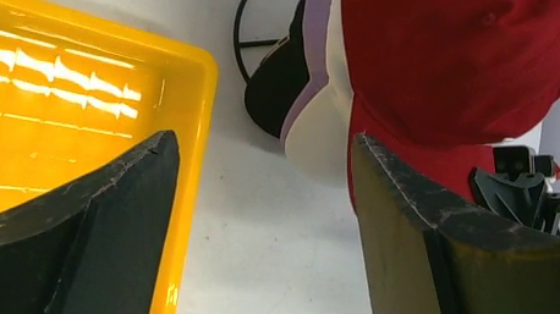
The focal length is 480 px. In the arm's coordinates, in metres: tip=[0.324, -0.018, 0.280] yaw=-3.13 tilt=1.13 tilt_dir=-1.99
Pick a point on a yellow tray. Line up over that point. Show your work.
Yellow tray: pixel (22, 88)
Spot straight below the gripper: (36, 135)
Gap right in the picture ≈ -0.011 m
Gap up in the picture ≈ 0.033 m
Picture right, in the arm's axes = (cos(yaw), sin(yaw)) = (cos(-3.13), sin(-3.13)) = (-1.000, -0.012)
Picture up, in the arm's axes = (-sin(yaw), cos(yaw)) = (0.012, -1.000)
Move = gap right × picture right + gap up × picture up = -0.011 × (-1.000, -0.012) + 0.033 × (0.012, -1.000) = (0.011, -0.033) m
Goal = tip + move = (0.324, -0.018) + (0.011, -0.033) = (0.335, -0.051) m
Distance to move = √(0.011² + (-0.033)²) = 0.035 m
Lined up before moving (within 0.02 m)? 0.035 ≥ 0.02, so no
